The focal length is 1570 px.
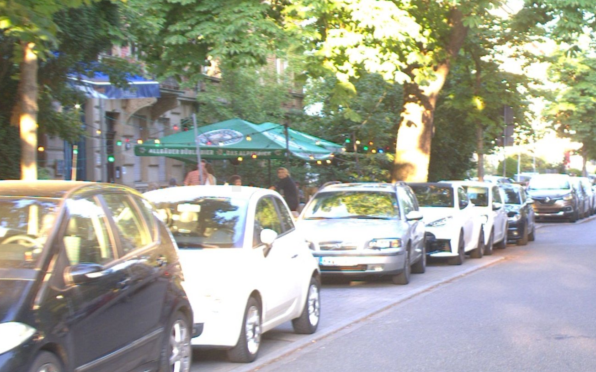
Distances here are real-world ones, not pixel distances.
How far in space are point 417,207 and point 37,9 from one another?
32.2ft

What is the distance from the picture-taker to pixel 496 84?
153 ft

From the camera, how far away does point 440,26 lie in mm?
33427

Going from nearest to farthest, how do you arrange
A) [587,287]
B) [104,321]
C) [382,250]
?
[104,321]
[587,287]
[382,250]

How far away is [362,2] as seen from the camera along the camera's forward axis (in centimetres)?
2804

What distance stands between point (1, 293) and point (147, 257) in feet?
5.75

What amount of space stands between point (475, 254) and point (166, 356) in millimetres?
17413

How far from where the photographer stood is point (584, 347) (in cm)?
1353

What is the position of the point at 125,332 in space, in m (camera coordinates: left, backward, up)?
(1.12, -10.21, -0.95)

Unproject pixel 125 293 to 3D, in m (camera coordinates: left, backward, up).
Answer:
(1.11, -10.10, -0.69)

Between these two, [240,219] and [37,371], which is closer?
[37,371]

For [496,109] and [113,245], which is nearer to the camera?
[113,245]

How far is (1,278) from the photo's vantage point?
30.5ft

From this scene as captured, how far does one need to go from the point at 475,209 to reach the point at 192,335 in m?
16.8

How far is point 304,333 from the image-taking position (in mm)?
15156

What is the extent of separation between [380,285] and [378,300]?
7.53ft

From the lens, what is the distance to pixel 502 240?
31835 mm

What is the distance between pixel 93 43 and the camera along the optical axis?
21.1 m

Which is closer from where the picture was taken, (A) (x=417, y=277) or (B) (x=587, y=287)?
(B) (x=587, y=287)

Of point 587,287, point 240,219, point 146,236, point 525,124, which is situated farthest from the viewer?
point 525,124

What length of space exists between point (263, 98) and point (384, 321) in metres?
33.8

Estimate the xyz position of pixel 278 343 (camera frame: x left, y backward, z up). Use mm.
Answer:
(177, -14301, -1431)

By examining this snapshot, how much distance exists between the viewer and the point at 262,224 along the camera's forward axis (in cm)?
1386
